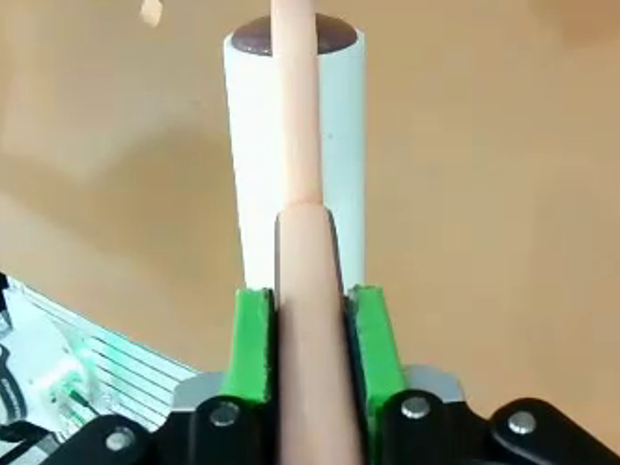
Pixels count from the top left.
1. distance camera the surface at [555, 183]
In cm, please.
36.9 cm
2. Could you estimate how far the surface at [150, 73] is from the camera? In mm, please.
535 mm
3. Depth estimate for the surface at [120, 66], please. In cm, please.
55.4 cm
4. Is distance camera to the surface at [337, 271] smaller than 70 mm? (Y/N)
N
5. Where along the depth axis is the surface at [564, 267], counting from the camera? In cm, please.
38.6 cm
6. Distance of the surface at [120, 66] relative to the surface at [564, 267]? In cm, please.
39.2 cm
